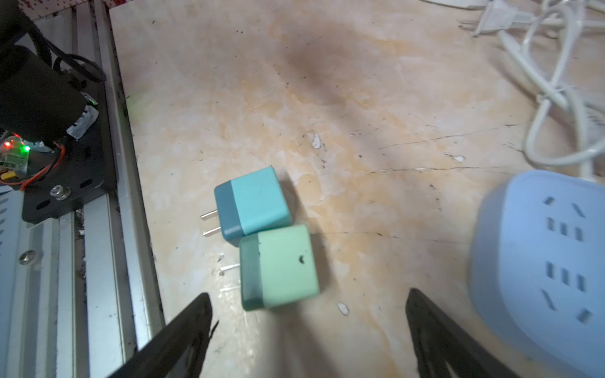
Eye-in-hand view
From the viewpoint of this photo, the spot at [223, 192] is 149 millimetres away.
The spot at [254, 268] and the spot at [107, 340] sit about 114 millimetres from each other.
The actual distance between the spot at [223, 192] and the spot at [376, 247] is close to 114 millimetres.
The camera sees the spot at [432, 249] at a depth of 147 millimetres.
